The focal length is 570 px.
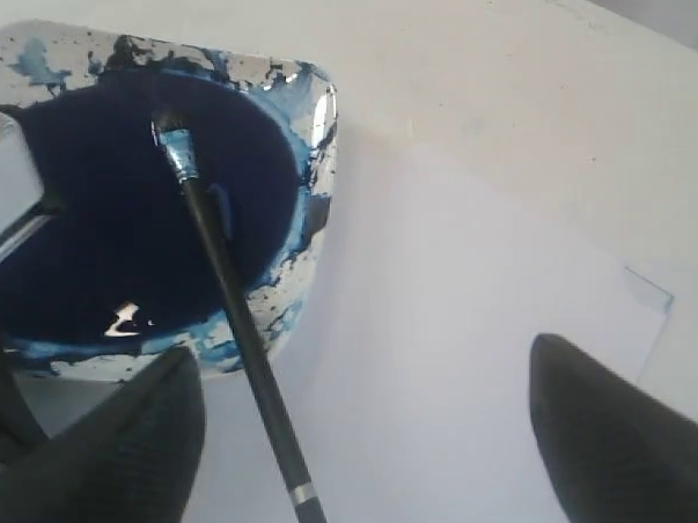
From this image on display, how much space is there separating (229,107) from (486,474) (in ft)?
0.88

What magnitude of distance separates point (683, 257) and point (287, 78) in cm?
28.0

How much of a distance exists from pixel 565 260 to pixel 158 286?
0.778 feet

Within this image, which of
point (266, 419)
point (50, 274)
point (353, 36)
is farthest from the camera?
point (353, 36)

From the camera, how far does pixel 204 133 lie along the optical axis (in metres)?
0.36

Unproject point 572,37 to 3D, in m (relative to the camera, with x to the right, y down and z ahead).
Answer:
(0.190, -0.191, 0.479)

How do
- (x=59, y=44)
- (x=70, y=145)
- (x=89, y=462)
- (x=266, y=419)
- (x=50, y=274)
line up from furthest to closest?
(x=59, y=44)
(x=70, y=145)
(x=50, y=274)
(x=266, y=419)
(x=89, y=462)

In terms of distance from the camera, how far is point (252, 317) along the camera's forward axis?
0.27 metres

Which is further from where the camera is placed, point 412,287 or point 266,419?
point 412,287

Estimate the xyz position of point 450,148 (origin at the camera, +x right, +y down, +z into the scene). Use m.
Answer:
(0.070, -0.078, 0.391)

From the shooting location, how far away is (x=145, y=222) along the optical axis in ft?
1.06

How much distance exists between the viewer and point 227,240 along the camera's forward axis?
0.32 metres

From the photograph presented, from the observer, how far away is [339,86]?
1.357ft

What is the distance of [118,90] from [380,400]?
0.862ft

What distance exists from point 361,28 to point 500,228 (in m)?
0.21

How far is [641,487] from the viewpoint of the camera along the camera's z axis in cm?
7.8

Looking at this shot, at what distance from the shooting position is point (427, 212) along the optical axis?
0.36 metres

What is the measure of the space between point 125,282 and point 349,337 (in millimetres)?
120

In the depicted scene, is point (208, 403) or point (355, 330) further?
point (355, 330)

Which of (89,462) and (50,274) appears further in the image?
(50,274)

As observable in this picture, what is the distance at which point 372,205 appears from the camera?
35.6cm

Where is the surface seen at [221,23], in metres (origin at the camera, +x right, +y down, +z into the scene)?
(-0.099, -0.185, 0.438)

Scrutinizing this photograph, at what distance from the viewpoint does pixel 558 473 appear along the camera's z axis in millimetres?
109
